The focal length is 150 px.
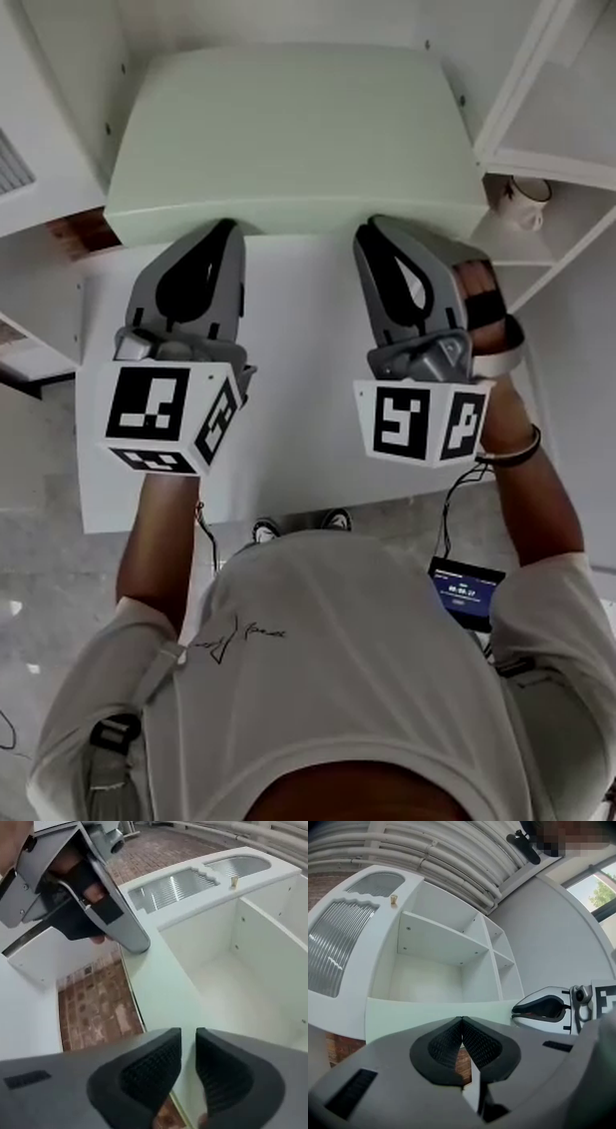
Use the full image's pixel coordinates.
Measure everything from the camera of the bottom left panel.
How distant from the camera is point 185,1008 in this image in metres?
0.128

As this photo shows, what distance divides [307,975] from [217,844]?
1.854 m

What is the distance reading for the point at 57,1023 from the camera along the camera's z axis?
0.592 meters

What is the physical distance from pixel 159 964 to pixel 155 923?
0.199 metres

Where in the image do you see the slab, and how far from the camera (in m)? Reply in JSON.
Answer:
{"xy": [155, 1001], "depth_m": 0.138}

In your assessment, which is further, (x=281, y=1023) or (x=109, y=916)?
(x=281, y=1023)

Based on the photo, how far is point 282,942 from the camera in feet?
0.832

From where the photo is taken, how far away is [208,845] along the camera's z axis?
4.156 feet

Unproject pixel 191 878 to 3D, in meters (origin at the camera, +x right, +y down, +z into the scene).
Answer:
(0.109, -0.306, 0.408)

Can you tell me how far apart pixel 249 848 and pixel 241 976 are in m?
0.578

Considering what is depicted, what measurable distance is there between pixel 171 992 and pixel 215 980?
1.313 feet

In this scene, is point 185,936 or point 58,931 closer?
point 185,936

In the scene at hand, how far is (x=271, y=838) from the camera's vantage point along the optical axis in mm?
653

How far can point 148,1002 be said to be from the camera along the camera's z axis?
139 mm

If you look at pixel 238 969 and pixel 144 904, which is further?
pixel 238 969

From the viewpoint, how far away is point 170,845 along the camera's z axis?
1.468m

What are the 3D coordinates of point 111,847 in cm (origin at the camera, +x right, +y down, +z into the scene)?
(-5.0, -12.7, 12.5)

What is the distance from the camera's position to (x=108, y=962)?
0.772m
